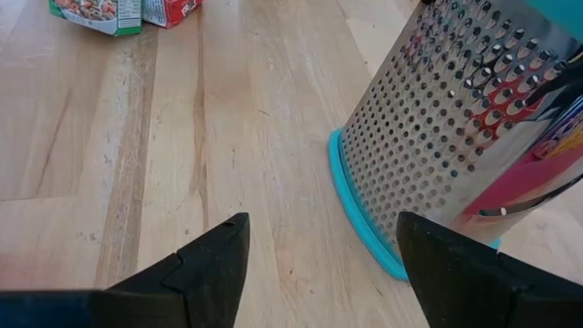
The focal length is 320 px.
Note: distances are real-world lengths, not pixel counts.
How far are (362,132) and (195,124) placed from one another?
148 millimetres

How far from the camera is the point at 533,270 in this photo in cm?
6.5

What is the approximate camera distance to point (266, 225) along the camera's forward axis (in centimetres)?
24.2

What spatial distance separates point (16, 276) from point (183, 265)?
202mm

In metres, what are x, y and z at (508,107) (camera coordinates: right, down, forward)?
(0.095, -0.025, 0.140)

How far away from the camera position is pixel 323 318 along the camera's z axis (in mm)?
208

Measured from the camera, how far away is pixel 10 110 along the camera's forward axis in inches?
10.53

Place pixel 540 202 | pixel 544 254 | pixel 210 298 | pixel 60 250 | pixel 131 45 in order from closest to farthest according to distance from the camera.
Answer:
pixel 210 298, pixel 540 202, pixel 60 250, pixel 544 254, pixel 131 45

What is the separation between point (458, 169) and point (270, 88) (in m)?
0.213

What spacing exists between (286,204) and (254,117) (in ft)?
0.316

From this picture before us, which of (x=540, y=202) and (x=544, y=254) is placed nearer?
(x=540, y=202)

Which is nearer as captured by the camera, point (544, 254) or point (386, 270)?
point (386, 270)

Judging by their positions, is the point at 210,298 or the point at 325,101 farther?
the point at 325,101

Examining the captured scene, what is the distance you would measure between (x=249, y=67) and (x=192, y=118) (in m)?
0.094

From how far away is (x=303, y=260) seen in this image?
23.0 cm

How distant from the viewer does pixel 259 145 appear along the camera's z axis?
287 millimetres

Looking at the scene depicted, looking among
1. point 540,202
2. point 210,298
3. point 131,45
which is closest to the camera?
point 210,298

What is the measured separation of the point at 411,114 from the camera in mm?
192

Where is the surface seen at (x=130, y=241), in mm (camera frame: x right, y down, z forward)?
(-111, 53, 219)

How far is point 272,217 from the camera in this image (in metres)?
0.246

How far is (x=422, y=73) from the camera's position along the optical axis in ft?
0.595

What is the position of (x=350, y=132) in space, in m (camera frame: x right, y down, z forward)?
(0.048, -0.026, 0.262)

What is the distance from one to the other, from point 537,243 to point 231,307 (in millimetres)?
294
